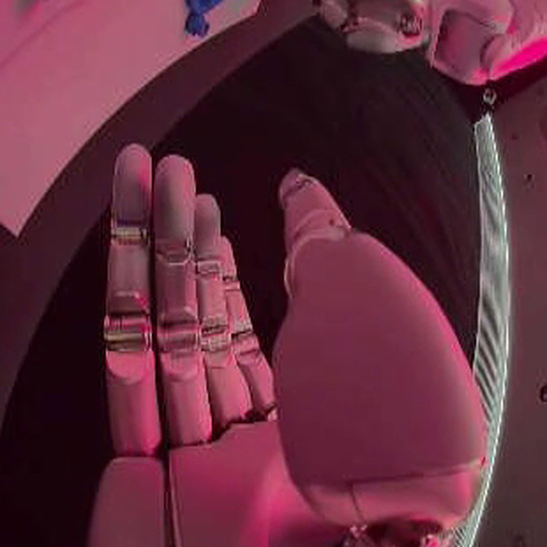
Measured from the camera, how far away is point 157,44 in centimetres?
17.8

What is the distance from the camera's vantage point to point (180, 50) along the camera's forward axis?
0.214 metres

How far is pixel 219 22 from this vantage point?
0.236 meters

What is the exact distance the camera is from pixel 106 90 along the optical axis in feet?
0.517

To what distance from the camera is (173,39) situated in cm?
19.2

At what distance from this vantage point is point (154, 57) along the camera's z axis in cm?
18.6
